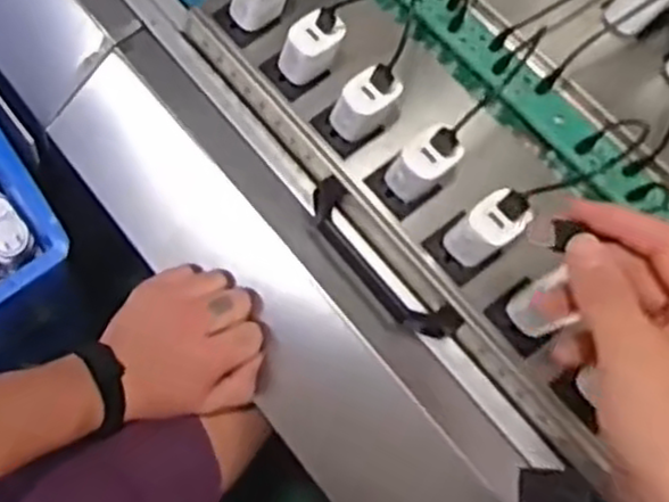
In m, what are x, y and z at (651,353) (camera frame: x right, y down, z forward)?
(0.133, 0.043, 0.413)

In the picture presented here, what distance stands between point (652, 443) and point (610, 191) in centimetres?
27.8

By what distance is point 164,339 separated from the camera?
59.7 centimetres

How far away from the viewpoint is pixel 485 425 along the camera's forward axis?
0.603 m

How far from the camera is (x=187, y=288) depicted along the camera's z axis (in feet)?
1.992

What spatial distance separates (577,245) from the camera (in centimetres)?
44.1

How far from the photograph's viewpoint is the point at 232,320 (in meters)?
0.596

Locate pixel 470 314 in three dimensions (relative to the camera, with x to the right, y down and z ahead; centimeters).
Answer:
(8.6, 4.1, 60.4)

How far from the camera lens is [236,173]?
24.71 inches

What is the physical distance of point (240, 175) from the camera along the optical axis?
2.058ft

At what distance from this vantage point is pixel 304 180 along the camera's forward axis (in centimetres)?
61.9

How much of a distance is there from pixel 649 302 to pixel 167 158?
13.64 inches

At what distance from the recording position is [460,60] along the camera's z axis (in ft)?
2.181

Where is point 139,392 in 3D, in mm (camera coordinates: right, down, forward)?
(-147, 106, 593)

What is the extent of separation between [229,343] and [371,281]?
0.369ft

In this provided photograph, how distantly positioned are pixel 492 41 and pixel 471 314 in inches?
8.57
